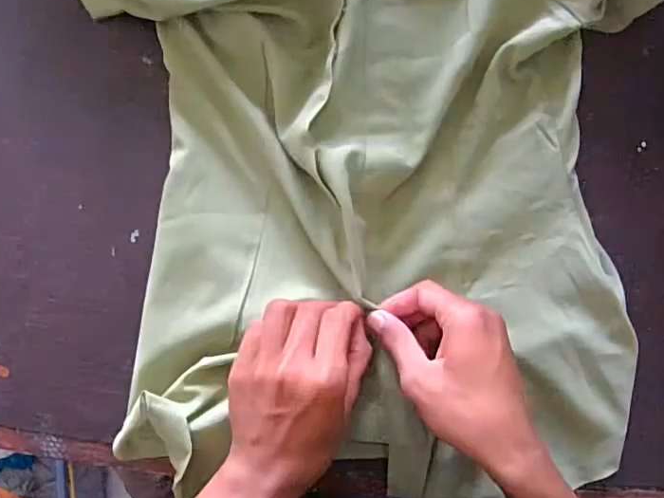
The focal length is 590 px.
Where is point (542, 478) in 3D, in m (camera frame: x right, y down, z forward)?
(0.139, 0.141, 0.337)

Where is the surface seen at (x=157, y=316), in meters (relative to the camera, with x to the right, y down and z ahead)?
(-0.128, 0.048, 0.413)

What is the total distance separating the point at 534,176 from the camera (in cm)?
43.9

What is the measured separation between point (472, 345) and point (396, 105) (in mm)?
195

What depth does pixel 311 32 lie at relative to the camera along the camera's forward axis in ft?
1.450

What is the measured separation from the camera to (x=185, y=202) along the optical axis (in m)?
0.418

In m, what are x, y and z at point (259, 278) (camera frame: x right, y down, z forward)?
(-0.052, 0.021, 0.421)

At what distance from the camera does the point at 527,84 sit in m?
0.444

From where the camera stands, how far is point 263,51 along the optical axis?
1.405ft

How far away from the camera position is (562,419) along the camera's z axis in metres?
0.431

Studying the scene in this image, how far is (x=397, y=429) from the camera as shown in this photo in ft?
1.377

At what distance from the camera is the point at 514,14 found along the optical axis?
1.404 ft

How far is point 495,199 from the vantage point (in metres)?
0.440
